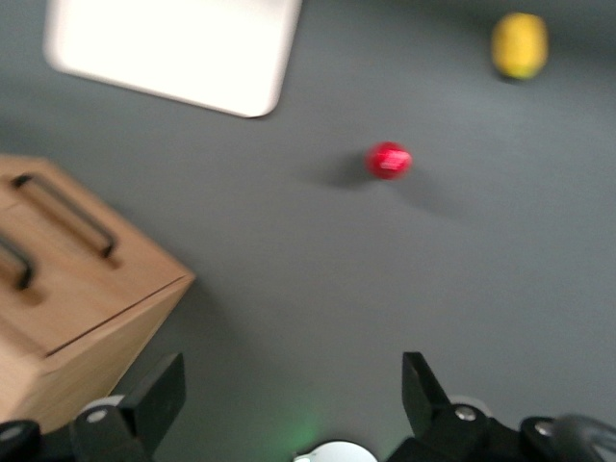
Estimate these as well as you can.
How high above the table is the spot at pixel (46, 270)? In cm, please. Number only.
21.8

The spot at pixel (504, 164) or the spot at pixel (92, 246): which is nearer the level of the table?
spot at pixel (504, 164)

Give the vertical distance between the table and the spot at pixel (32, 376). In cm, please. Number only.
33.0

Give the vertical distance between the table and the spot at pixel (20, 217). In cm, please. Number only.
17.0

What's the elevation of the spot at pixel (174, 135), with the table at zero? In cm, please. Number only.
0.0

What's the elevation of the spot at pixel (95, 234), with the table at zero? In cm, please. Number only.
10.1

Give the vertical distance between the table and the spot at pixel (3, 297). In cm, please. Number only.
28.6

